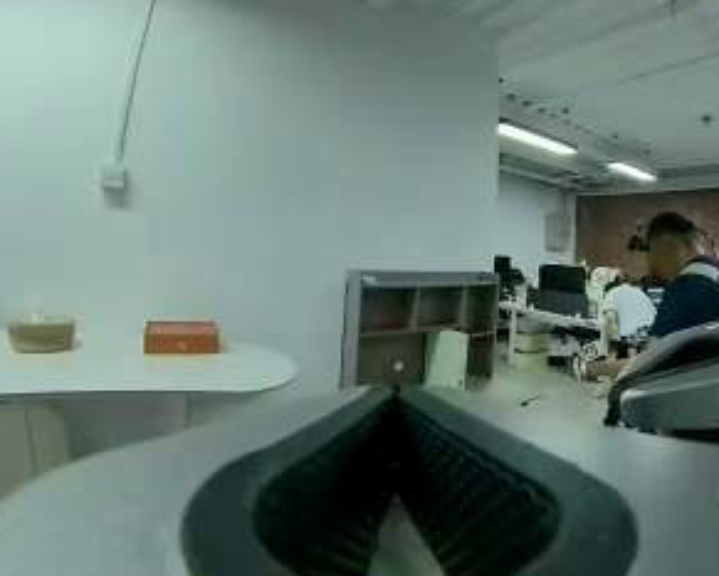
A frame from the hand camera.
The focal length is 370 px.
Question: Point to a white table.
Answer: (97,367)

Question: Distance, pixel (443,201) to pixel (702,11), in feet?
Answer: 6.2 ft

Question: distance from camera to pixel (534,18), in feet?
Answer: 5.6 ft

